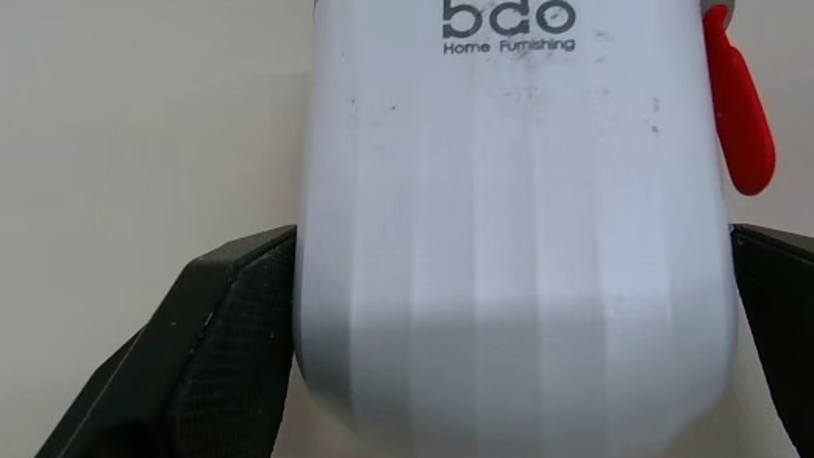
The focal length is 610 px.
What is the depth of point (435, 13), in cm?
8.8
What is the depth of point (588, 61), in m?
0.08
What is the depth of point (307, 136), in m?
0.09
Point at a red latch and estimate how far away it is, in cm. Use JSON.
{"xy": [742, 127], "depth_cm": 10.1}
